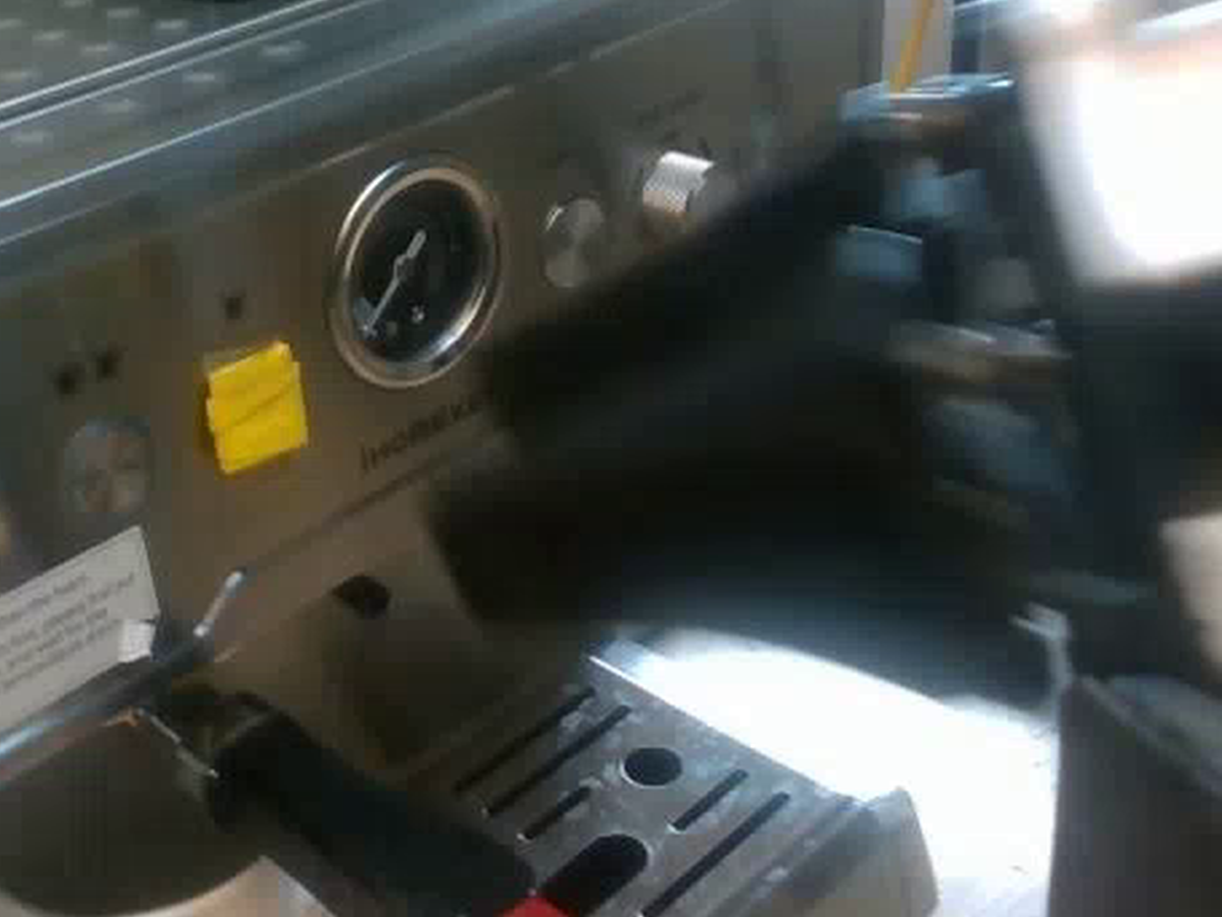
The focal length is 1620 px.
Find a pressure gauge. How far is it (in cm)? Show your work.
Position in the image: (414, 285)
Edge pixels: (415, 162), (415, 384)
Apparent size = 384 - 162 = 222 px
True size ≈ 4.4 cm
Distance from the camera = focal length · true size / apparent size = 1620 · 4.4 / 222 = 32.1 cm
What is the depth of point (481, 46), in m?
0.308
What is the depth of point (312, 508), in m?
0.308
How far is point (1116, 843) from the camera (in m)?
0.108
